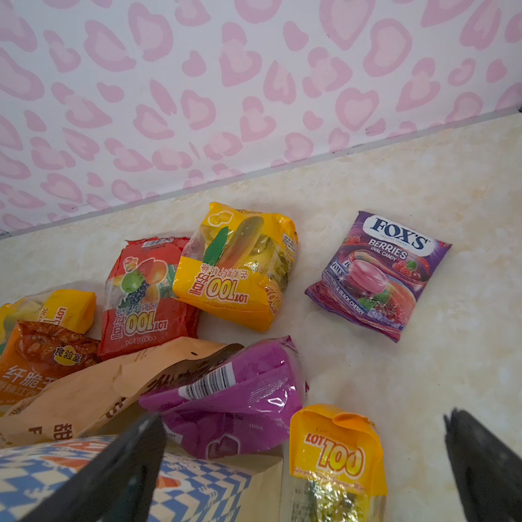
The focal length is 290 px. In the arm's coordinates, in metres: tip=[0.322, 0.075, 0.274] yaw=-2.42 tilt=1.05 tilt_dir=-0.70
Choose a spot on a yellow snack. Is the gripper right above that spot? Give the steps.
Yellow snack: at (332, 461)
Where the gripper would land: (348, 445)
Offset right in the picture ≈ -0.012 m
Offset up in the picture ≈ -0.009 m
Picture right, in the arm's axes = (cos(yaw), sin(yaw)) = (cos(-2.42), sin(-2.42)) = (-0.751, -0.661)
Picture up, in the arm's axes = (-sin(yaw), cos(yaw)) = (0.661, -0.751)
Move = offset right * picture right + offset up * picture up = -0.012 * (-0.751, -0.661) + (-0.009) * (0.661, -0.751) = (0.003, 0.015) m
Target = tip + move = (0.322, 0.075) + (0.003, 0.015) = (0.325, 0.090) m
Distance to move = sqrt(0.003^2 + 0.015^2) = 0.015 m
Lined up (within 0.02 m)? 0.015 < 0.02, so yes
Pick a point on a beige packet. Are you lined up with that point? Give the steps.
Beige packet: at (91, 393)
Where the gripper would land: (348, 445)
Offset right in the picture ≈ -0.278 m
Offset up in the picture ≈ 0.052 m
Picture right, in the arm's axes = (cos(yaw), sin(yaw)) = (cos(-2.42), sin(-2.42)) = (-0.751, -0.661)
Picture up, in the arm's axes = (-sin(yaw), cos(yaw)) = (0.661, -0.751)
Move = offset right * picture right + offset up * picture up = -0.278 * (-0.751, -0.661) + 0.052 * (0.661, -0.751) = (0.243, 0.145) m
Target = tip + move = (0.322, 0.075) + (0.243, 0.145) = (0.565, 0.220) m
Distance to move = sqrt(0.243^2 + 0.145^2) = 0.283 m
Lined up (within 0.02 m)? 0.283 >= 0.02, so no
